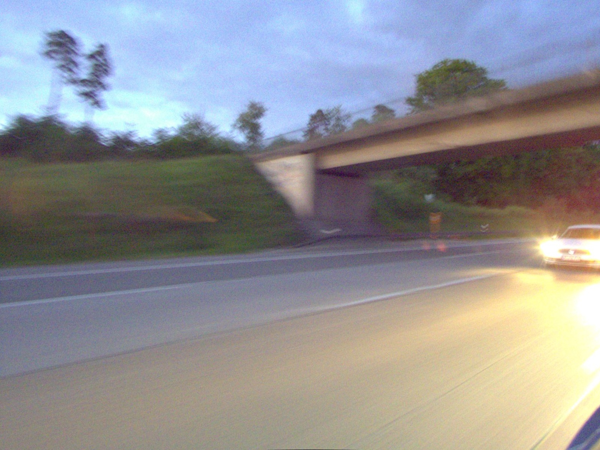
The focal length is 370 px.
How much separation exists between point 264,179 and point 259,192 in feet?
8.88

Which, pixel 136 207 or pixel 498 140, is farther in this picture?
pixel 136 207

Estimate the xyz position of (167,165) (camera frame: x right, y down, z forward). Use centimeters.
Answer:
(-955, -416, 2719)

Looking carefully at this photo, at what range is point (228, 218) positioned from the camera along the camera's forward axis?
21.5 meters

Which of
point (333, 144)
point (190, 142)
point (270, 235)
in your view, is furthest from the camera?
point (190, 142)

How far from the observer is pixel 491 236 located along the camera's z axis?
3407 centimetres

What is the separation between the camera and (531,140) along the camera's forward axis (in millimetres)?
15874

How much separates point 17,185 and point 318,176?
52.0 ft

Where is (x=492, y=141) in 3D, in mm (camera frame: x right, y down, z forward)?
(8589, -3558, 16196)

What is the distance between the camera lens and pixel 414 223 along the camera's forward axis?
33999 millimetres

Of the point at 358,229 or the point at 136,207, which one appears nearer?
the point at 136,207

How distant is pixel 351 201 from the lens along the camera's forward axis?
1033 inches

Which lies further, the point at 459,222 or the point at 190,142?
the point at 190,142

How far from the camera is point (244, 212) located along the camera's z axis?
2192 centimetres

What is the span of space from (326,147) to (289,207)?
14.4ft

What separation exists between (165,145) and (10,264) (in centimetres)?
3963

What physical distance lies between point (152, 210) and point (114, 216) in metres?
1.80

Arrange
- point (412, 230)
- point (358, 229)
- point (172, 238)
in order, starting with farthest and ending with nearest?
point (412, 230) > point (358, 229) > point (172, 238)

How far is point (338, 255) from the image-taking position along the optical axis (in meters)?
16.8

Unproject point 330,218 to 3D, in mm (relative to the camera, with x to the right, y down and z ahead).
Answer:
(2059, -422, 24997)

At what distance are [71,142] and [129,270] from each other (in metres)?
38.2

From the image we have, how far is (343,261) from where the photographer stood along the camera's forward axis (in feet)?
45.1

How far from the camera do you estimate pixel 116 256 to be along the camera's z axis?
50.4 ft
